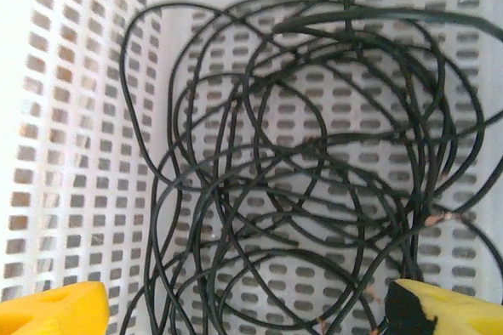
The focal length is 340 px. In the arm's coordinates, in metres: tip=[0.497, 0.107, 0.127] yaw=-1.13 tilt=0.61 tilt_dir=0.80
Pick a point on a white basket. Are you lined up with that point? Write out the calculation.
White basket: pixel (60, 178)
Spot straight below the gripper: (284, 255)
Error right in the image ≈ -0.104 m
Error up in the image ≈ 0.042 m
Image right, in the arm's axes = (cos(yaw), sin(yaw)) = (cos(-1.13), sin(-1.13)) = (0.427, -0.904)
Image up, in the arm's axes = (-sin(yaw), cos(yaw)) = (0.904, 0.427)
Move = error right · image right + error up · image up = -0.104 · (0.427, -0.904) + 0.042 · (0.904, 0.427) = (-0.006, 0.112) m
New position = tip + move = (0.497, 0.107) + (-0.006, 0.112) = (0.491, 0.219) m
Length of the move = √((-0.006)² + 0.112²) = 0.112 m
Lined up (within 0.02 m)? 0.112 ≥ 0.02, so no
